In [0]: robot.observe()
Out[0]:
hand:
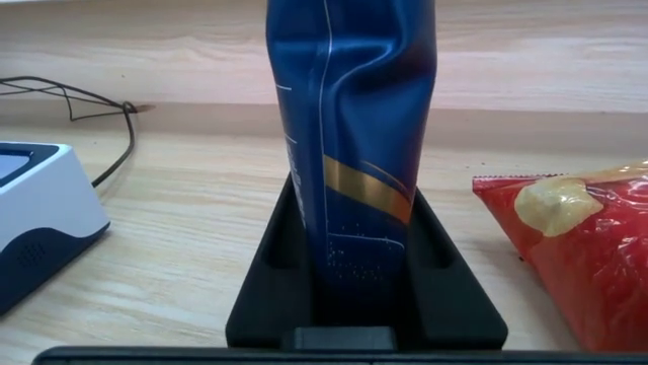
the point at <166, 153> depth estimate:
37.3 centimeters.
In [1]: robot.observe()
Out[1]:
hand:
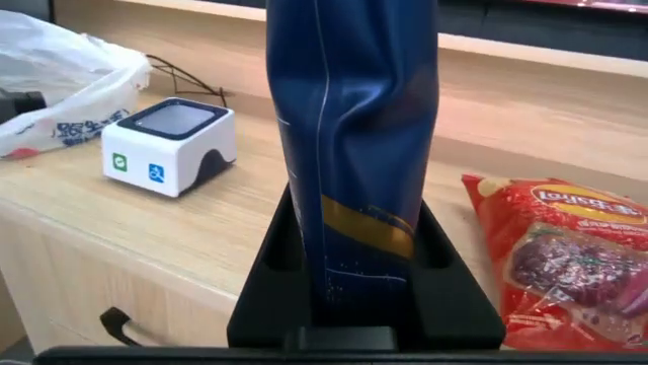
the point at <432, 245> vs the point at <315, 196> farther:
The point at <432, 245>.
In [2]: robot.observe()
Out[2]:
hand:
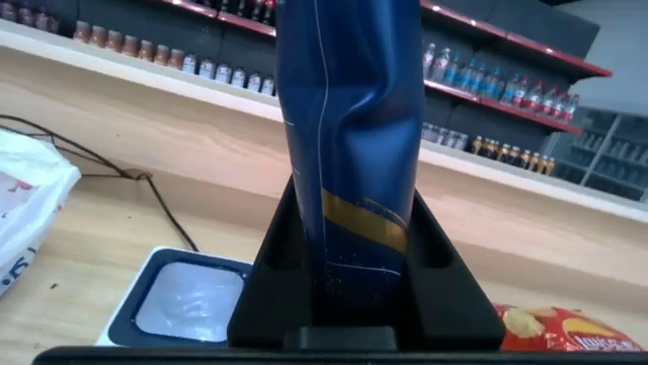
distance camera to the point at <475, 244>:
68.7 centimeters.
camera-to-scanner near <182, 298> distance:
24.0 centimeters.
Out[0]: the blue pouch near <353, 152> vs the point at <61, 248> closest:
The blue pouch near <353, 152>.
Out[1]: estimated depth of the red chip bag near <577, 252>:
22.6 centimeters.
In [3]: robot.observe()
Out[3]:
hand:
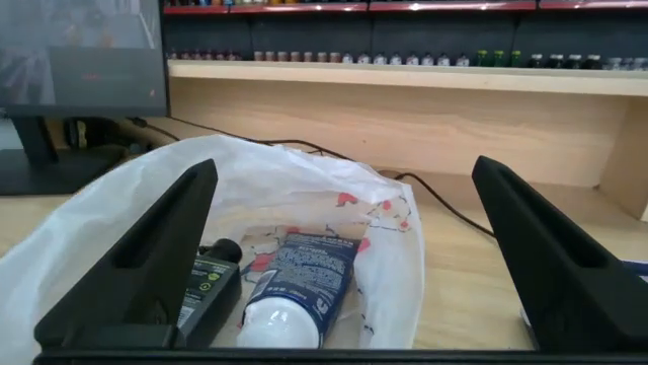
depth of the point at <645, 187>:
42.2 centimeters.
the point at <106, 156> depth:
58.8 centimeters.
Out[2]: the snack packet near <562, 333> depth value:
34.8 centimeters.
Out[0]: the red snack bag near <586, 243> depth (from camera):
14.7 centimeters.
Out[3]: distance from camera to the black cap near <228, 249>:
31.3 centimeters.
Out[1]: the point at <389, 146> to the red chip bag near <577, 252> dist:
23.8 centimeters.
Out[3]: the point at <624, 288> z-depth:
6.9 centimeters.
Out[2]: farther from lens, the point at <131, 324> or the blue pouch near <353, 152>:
The point at <131, 324>.
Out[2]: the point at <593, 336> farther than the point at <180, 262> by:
7.8 centimeters.
